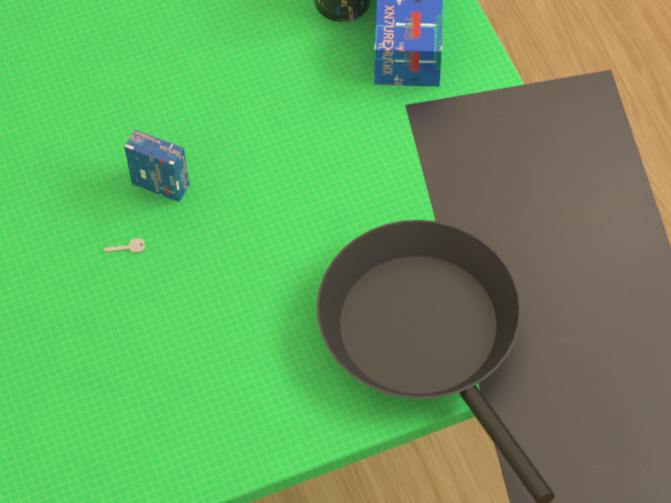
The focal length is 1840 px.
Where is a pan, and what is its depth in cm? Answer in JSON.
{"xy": [426, 320], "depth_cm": 218.8}
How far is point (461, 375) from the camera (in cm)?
215.0
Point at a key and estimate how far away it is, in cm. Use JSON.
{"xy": [132, 246], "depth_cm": 224.7}
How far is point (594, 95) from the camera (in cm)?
235.5
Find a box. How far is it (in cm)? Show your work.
Position in the image: (157, 165)
Opposite edges: (126, 154), (188, 177)
Size in pixels = √((188 - 126)² + (177 - 154)²) = 66 px
Physical size ≈ 8.2 cm
Distance from the camera = focal length × physical size / size in pixels = 1840 × 8.2 / 66 = 228.6 cm
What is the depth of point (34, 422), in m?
2.133
